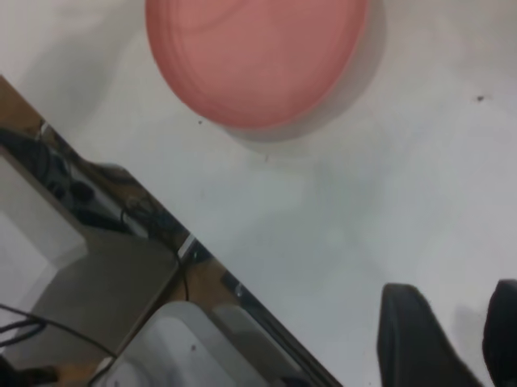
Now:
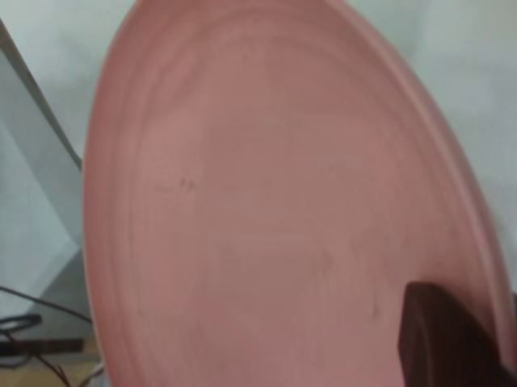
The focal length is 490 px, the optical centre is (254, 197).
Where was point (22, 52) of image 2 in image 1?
[13, 83]
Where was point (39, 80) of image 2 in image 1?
[34, 105]
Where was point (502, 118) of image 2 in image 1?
[413, 82]
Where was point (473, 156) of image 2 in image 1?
[398, 110]
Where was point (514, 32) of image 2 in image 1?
[413, 24]
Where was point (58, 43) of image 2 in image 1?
[48, 72]
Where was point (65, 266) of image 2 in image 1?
[45, 289]
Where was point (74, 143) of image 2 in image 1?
[79, 150]
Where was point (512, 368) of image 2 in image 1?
on the gripper
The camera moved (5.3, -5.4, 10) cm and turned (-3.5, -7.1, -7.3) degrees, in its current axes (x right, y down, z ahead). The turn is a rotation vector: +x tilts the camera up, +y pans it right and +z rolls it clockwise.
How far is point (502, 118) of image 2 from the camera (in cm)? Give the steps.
Match in image 1: (413, 82)
Lens distortion: small
Corrected for the turn = (413, 82) rotated by (3.5, 7.1, 7.3) degrees = (503, 70)
Shift in y = 70 − 118 = -48 px
Pixels from centre = 70 − 197 = -127 px
Depth = (focal length × move down − pixels from centre × move ahead) ÷ shift = (490 × (-5.4) − (-127) × 10) ÷ (-48) = (-2646 − (-1270)) ÷ (-48) = -1376 ÷ (-48) = 28.7 cm
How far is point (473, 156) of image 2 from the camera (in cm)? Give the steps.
Match in image 1: (398, 110)
Lens distortion: small
Corrected for the turn = (398, 110) rotated by (3.5, 7.1, 7.3) degrees = (482, 98)
Shift in y = 98 − 156 = -58 px
Pixels from centre = 98 − 197 = -99 px
Depth = (focal length × move down − pixels from centre × move ahead) ÷ shift = (490 × (-5.4) − (-99) × 10) ÷ (-58) = (-2646 − (-990)) ÷ (-58) = -1656 ÷ (-58) = 28.6 cm
